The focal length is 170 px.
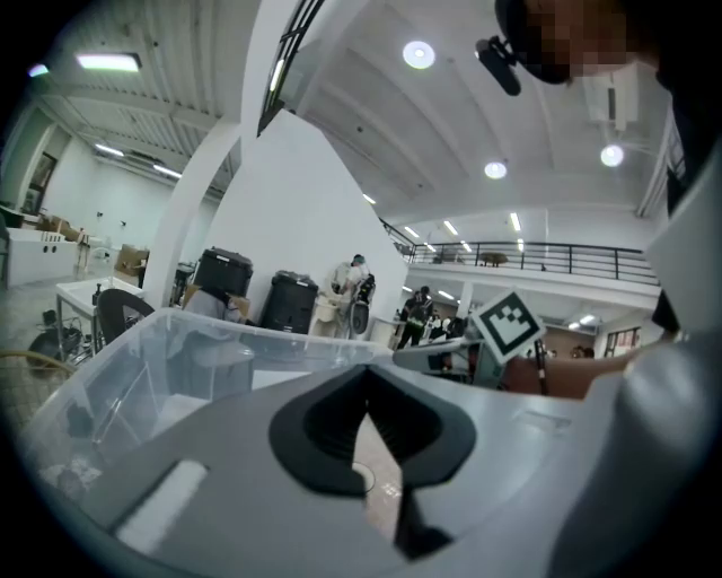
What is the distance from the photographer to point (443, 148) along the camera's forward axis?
4314 millimetres

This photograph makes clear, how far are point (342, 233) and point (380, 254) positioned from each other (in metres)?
1.03

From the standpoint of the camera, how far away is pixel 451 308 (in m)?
7.54

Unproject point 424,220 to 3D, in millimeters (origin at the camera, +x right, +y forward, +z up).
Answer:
(2787, 7208, 2671)

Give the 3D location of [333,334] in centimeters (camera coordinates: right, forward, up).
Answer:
(-49.8, 274.2, -92.4)

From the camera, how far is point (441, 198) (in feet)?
20.79

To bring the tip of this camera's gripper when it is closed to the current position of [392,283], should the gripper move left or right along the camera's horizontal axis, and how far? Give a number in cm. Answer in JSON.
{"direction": "right", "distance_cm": 67.3}

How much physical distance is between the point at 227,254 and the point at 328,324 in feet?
5.72

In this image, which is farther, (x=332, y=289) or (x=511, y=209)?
(x=511, y=209)

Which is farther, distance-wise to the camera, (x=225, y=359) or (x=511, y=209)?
(x=511, y=209)

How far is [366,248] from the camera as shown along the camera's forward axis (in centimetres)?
338.1

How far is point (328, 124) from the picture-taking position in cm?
448.7

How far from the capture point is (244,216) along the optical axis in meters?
2.01

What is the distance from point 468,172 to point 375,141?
3415 mm

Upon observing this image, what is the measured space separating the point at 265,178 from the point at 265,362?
8.916 ft

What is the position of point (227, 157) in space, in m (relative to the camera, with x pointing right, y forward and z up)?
(-1.961, 1.732, 1.768)

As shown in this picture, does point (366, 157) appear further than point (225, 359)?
Yes

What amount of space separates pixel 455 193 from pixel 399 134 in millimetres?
3151

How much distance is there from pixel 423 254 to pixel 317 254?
16.344 feet

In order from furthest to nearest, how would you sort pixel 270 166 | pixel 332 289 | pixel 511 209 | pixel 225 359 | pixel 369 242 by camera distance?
pixel 511 209 → pixel 369 242 → pixel 332 289 → pixel 270 166 → pixel 225 359

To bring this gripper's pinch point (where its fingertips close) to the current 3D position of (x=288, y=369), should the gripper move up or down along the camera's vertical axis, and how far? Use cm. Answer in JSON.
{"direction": "down", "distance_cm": 17.6}

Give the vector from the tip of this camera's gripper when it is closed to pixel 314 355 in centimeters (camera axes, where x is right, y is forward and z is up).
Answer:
(-14.0, 31.8, -15.1)

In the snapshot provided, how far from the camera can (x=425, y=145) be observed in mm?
4443

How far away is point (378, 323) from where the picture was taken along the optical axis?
3301 mm

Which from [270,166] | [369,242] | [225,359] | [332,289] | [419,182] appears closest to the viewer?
[225,359]

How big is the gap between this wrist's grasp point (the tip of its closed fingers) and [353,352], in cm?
43.6

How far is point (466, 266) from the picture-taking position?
4.54 m
